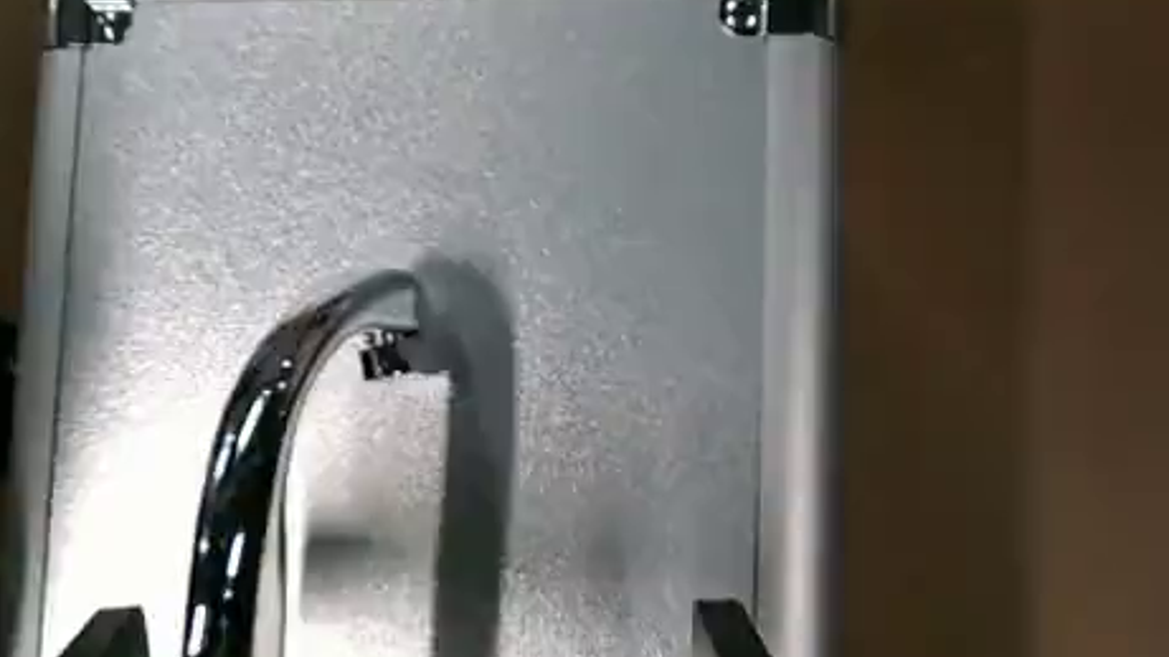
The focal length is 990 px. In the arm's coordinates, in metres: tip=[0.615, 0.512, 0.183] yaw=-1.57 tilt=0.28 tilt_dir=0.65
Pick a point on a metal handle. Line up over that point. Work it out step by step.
Metal handle: at (252, 549)
Where the gripper would land: (452, 593)
Gap right in the image: about -0.018 m
Gap up in the image: about 0.015 m
Image right, in the arm's axes = (cos(yaw), sin(yaw)) = (cos(-1.57), sin(-1.57)) = (0.001, -1.000)
Image up, in the arm's axes = (-sin(yaw), cos(yaw)) = (1.000, 0.001)
Move = gap right * image right + gap up * image up = -0.018 * (0.001, -1.000) + 0.015 * (1.000, 0.001) = (0.015, 0.018) m
New position = tip + move = (0.615, 0.512) + (0.015, 0.018) = (0.630, 0.530) m
Distance to move = sqrt(0.015^2 + 0.018^2) = 0.023 m
Already lined up (within 0.02 m)? 0.023 >= 0.02, so no
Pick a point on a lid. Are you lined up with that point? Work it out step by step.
Lid: at (432, 374)
Where the gripper would land: (452, 593)
Gap right in the image: about -0.004 m
Gap up in the image: about 0.039 m
Image right, in the arm's axes = (cos(yaw), sin(yaw)) = (cos(-1.57), sin(-1.57)) = (0.001, -1.000)
Image up, in the arm's axes = (-sin(yaw), cos(yaw)) = (1.000, 0.001)
Move = gap right * image right + gap up * image up = -0.004 * (0.001, -1.000) + 0.039 * (1.000, 0.001) = (0.039, 0.004) m
New position = tip + move = (0.615, 0.512) + (0.039, 0.004) = (0.654, 0.516) m
Distance to move = sqrt(0.039^2 + 0.004^2) = 0.039 m
Lined up (within 0.02 m)? 0.039 >= 0.02, so no
